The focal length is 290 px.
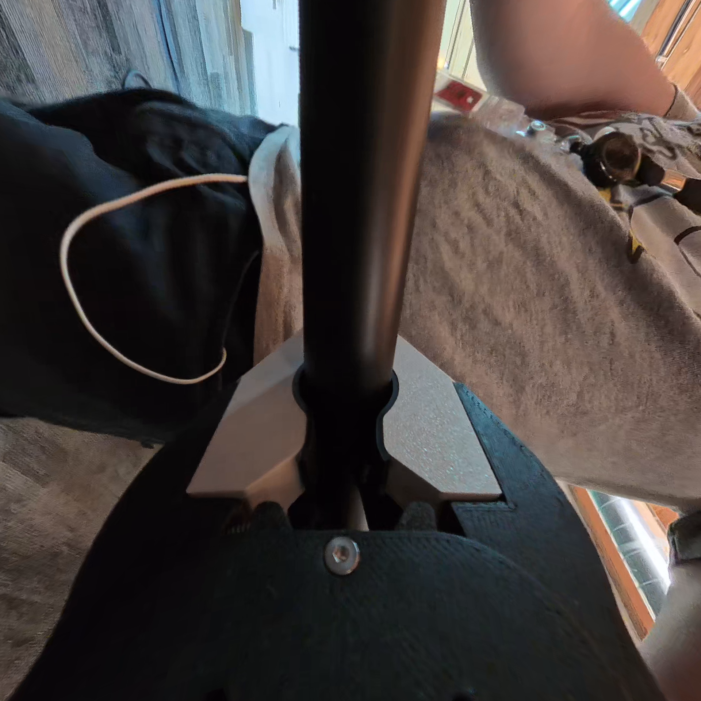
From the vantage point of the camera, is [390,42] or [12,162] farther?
[12,162]

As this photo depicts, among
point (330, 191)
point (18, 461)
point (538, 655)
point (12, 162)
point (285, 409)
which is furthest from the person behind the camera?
point (18, 461)

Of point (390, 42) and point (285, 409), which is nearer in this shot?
point (390, 42)

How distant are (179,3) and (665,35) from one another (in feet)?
10.535

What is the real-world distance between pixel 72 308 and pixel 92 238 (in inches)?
1.93

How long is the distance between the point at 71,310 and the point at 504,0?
2.627 feet

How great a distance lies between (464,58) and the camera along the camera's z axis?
2.732 m

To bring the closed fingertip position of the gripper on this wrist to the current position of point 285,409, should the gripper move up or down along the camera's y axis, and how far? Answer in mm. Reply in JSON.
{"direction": "down", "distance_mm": 31}

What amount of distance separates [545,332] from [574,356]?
25 mm

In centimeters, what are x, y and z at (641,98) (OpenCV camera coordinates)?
(52.0, -45.1, 52.6)

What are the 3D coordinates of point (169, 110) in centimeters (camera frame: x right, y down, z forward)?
(-15.0, -19.8, 24.3)

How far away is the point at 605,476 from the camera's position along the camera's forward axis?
0.710 feet

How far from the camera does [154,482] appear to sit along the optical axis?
0.217 ft

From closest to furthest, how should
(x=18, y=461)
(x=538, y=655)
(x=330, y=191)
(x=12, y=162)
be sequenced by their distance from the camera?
1. (x=538, y=655)
2. (x=330, y=191)
3. (x=12, y=162)
4. (x=18, y=461)

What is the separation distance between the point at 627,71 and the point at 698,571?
0.758 metres

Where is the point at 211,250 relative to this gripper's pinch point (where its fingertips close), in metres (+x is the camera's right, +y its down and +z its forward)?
(-0.107, -0.063, 0.075)

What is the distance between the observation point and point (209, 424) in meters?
0.080

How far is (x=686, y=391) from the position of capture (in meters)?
0.187

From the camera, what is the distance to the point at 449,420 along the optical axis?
8.0cm

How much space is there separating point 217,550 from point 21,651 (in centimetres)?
170.0

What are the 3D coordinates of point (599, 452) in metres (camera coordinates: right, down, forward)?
(0.175, 0.072, 0.207)

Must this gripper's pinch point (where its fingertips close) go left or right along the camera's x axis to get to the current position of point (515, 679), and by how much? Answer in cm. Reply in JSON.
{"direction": "right", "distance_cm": 2.2}

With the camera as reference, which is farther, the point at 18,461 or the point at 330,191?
the point at 18,461

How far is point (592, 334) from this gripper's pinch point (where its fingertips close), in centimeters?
16.6

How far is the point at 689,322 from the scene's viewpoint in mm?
183

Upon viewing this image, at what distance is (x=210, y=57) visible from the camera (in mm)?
1733

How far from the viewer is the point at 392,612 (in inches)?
1.72
